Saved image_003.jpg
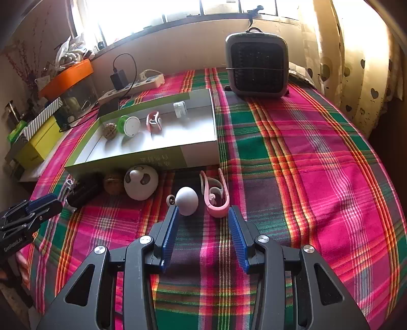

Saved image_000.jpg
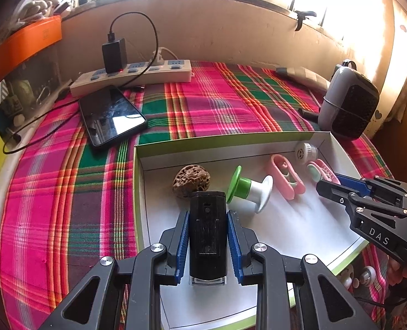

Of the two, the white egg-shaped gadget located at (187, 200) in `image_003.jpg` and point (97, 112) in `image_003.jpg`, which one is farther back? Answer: Point (97, 112) in `image_003.jpg`.
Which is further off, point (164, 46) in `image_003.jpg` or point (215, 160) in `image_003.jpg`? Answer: Point (164, 46) in `image_003.jpg`.
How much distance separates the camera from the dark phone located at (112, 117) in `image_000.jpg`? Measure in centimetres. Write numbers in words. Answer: Twenty centimetres.
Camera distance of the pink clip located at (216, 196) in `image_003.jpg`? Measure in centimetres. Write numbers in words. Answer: Fourteen centimetres.
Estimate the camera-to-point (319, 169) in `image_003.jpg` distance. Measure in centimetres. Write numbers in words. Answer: Fifteen centimetres.
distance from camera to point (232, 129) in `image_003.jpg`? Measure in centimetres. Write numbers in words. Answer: Twenty-two centimetres.
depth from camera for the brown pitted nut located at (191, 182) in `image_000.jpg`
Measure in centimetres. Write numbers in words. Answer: Thirteen centimetres.
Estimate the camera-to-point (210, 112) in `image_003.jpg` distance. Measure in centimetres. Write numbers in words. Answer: Twenty-five centimetres.
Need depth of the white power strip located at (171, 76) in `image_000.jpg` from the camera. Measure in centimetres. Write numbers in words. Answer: Twenty-eight centimetres.
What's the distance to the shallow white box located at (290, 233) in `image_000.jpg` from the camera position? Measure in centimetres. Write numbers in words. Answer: Thirteen centimetres.
